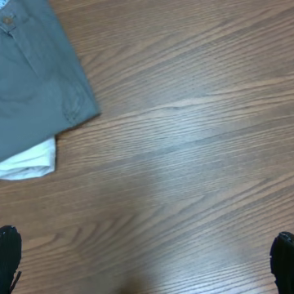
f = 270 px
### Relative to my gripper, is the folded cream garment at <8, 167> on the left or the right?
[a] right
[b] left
b

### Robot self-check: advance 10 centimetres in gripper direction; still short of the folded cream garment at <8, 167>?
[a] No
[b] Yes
b

